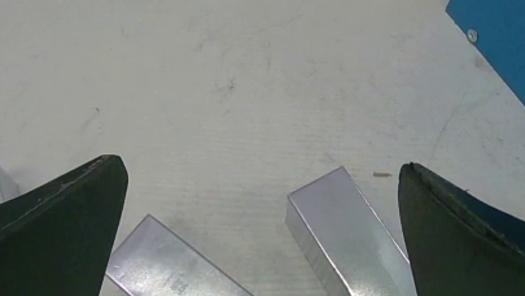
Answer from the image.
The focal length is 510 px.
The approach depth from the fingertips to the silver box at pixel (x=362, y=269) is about 0.9 inches.
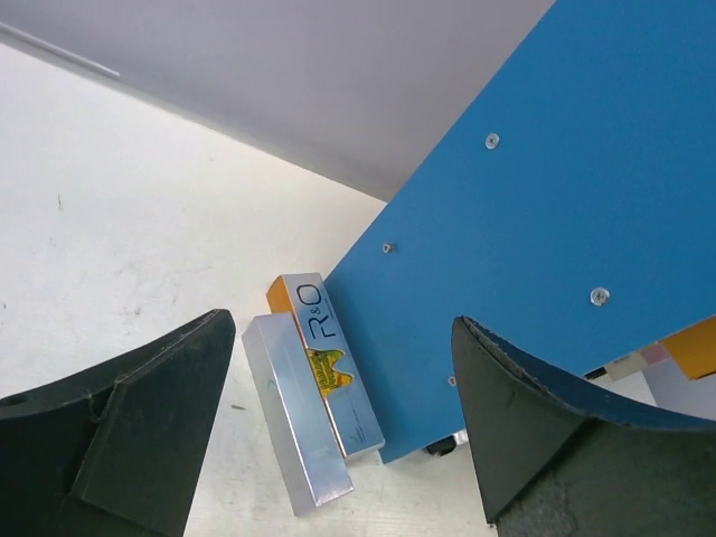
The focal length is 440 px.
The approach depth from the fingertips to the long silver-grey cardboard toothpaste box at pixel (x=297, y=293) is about 7.2 inches.
